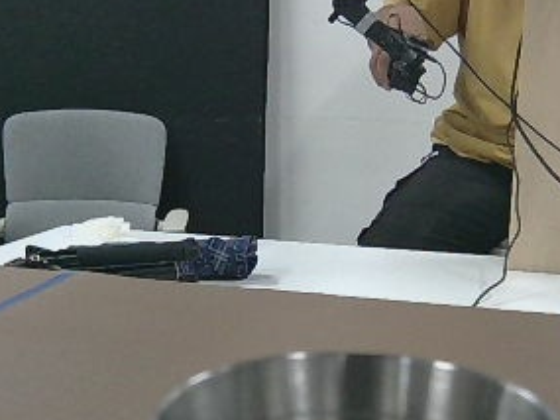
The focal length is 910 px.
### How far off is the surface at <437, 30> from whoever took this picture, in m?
1.648m

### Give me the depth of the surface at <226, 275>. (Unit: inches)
45.3in

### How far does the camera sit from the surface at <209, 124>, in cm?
252.9cm

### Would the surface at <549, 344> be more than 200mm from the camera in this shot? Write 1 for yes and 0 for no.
1

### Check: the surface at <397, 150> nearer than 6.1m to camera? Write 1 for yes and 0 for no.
1

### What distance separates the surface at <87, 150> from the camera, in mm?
2452mm

